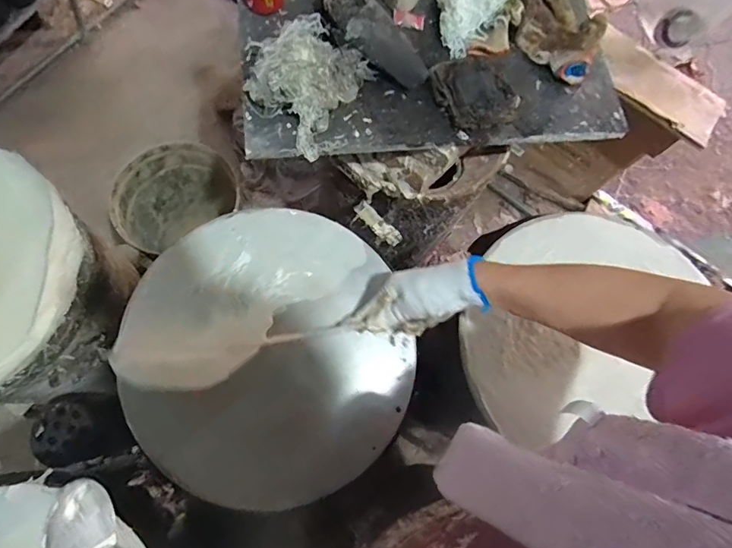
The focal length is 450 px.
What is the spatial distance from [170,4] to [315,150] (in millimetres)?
1504

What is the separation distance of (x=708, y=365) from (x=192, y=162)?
109.5 cm

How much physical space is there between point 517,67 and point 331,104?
322mm

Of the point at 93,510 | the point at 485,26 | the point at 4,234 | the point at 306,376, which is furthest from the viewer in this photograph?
the point at 485,26

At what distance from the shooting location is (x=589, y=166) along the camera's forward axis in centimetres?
161.2

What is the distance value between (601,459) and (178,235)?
1.358 m

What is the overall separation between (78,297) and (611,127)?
2.891 feet

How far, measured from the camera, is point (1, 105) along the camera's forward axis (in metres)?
1.487

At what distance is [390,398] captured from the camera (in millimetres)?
604

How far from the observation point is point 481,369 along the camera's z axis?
63.7 cm

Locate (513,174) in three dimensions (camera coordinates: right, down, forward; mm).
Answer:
(512, -352, 1643)

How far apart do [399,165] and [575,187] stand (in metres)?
1.070

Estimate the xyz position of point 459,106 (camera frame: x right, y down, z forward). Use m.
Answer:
(0.142, -0.260, 0.716)

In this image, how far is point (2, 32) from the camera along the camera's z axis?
4.270 feet

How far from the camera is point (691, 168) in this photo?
73.51 inches

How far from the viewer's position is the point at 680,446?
263 mm

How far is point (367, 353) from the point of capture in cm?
61.1

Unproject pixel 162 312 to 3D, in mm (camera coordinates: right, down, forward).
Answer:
(-270, 50, 569)

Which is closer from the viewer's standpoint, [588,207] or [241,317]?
[241,317]

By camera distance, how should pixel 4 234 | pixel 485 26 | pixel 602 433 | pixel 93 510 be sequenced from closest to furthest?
1. pixel 602 433
2. pixel 93 510
3. pixel 4 234
4. pixel 485 26

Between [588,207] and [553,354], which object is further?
[588,207]

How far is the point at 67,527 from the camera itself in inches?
15.87

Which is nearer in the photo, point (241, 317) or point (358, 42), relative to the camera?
point (241, 317)
